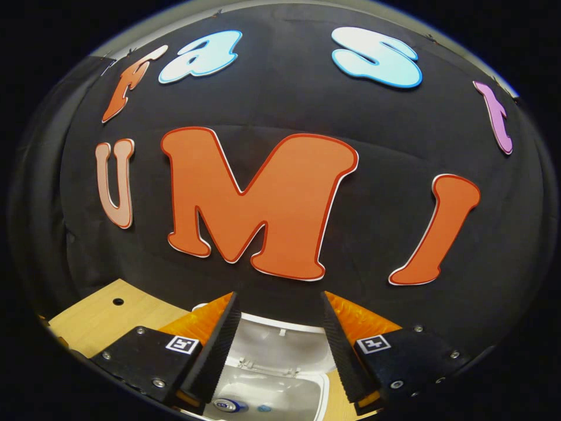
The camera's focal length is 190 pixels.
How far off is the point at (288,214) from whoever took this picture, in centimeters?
Roughly 29.2 centimeters from the viewpoint.
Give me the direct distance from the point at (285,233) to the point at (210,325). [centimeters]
22.9 centimeters or so.
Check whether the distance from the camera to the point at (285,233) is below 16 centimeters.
no
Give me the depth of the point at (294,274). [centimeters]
About 33.2 centimeters from the camera.
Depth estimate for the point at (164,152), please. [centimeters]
29.3 centimeters or so.
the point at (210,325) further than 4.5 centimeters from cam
yes
